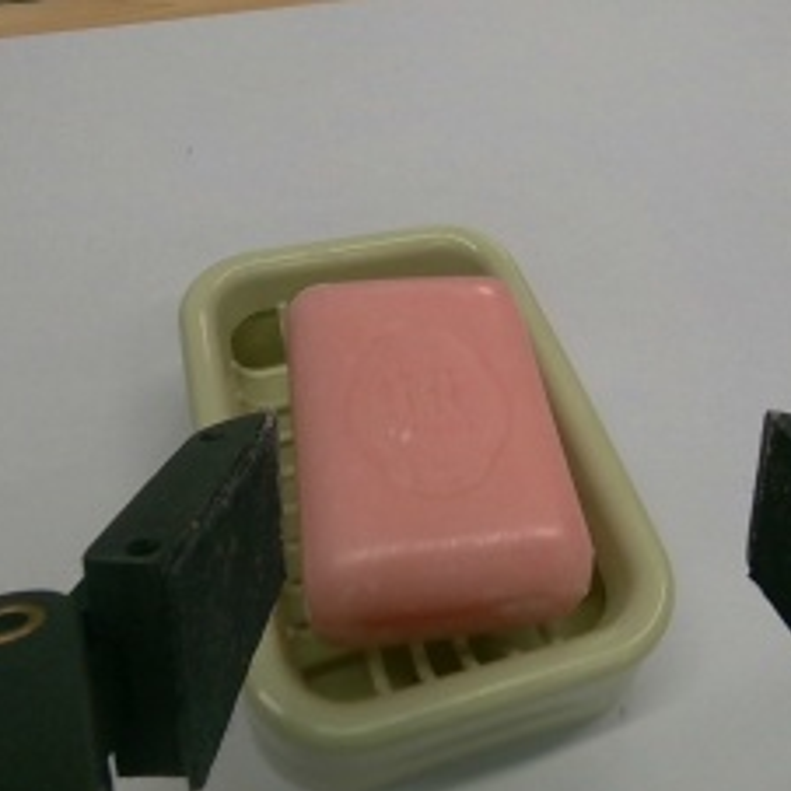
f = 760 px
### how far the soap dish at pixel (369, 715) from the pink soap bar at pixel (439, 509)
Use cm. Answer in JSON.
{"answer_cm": 3.7}

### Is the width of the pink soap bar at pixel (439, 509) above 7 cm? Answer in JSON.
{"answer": false}

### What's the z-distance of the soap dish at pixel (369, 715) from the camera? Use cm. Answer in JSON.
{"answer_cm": 12.9}

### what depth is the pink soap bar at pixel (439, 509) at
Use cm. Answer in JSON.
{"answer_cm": 13.6}

